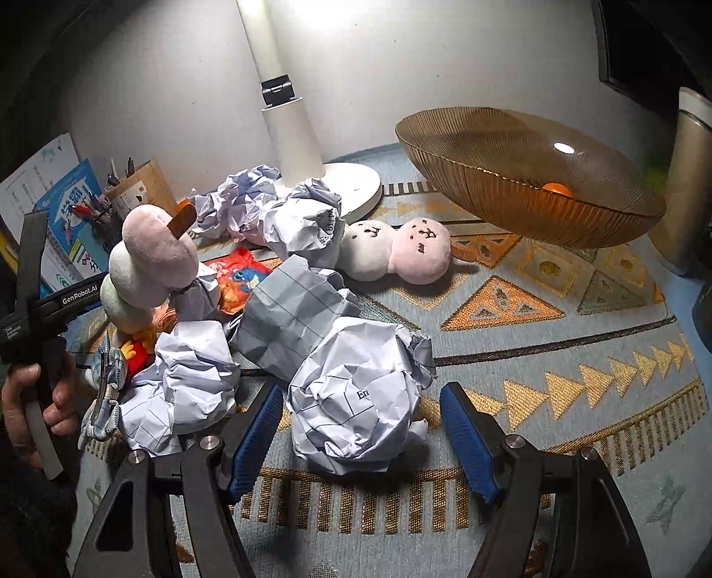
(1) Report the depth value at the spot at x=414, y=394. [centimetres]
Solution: Approx. 8.8 centimetres
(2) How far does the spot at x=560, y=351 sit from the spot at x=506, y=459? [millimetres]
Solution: Approx. 100 millimetres
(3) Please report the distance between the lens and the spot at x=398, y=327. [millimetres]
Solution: Approx. 114 millimetres
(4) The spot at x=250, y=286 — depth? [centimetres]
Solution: Approx. 18.3 centimetres
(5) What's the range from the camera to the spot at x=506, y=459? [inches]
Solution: Approx. 2.6 inches
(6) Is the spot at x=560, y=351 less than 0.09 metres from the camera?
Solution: No
